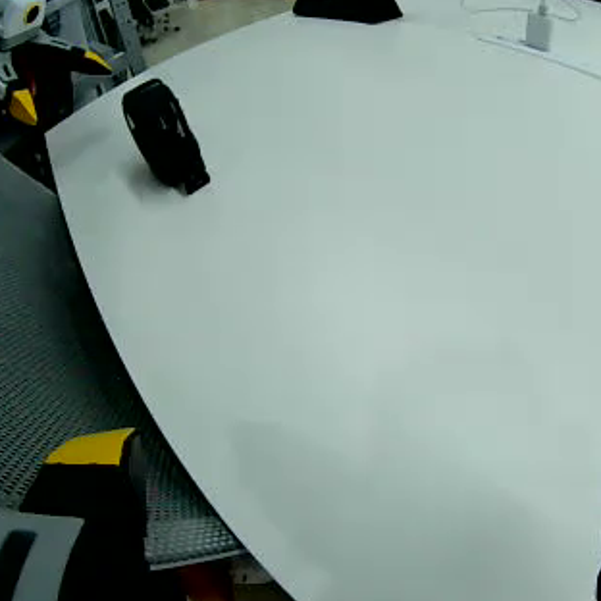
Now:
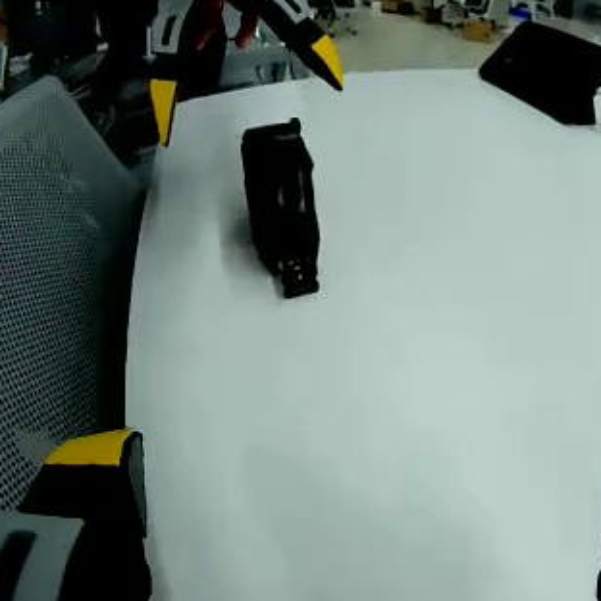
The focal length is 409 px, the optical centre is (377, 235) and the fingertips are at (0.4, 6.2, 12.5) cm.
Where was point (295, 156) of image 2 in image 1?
[164, 94]
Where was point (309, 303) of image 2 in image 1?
[208, 192]
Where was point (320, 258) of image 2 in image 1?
[204, 157]
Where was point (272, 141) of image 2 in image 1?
[143, 93]
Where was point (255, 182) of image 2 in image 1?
[138, 123]
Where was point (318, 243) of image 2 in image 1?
[199, 149]
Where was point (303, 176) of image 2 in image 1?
[174, 106]
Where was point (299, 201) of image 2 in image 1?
[176, 125]
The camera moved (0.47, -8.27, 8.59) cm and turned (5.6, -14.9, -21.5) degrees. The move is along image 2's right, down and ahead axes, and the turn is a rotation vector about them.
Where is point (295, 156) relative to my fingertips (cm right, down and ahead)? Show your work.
Same point in image 1: (164, 94)
Lens distortion: too large to triangulate
Estimated depth: about 27.7 cm
Right of the camera: about -5.7 cm
Down from the camera: about -5.5 cm
From the fingertips = (right, down, depth) - fingertips = (-5.7, -5.5, 27.7) - (0.4, 6.2, 12.5) = (-6.1, -11.7, 15.2) cm
If I closed now, would that point be between the fingertips? no
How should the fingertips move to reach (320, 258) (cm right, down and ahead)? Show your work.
Same point in image 1: (204, 157)
Lens distortion: too large to triangulate
Estimated depth: about 29.3 cm
Right of the camera = (x - centre x) * depth / focal length = (320 - 377) * 29.3 / 409 = -4.1 cm
Down from the camera = (y - centre y) * depth / focal length = (258 - 235) * 29.3 / 409 = 1.6 cm
From the fingertips = (right, down, depth) - fingertips = (-4.1, 1.6, 29.3) - (0.4, 6.2, 12.5) = (-4.5, -4.6, 16.8) cm
If I closed now, would that point be between the fingertips? no
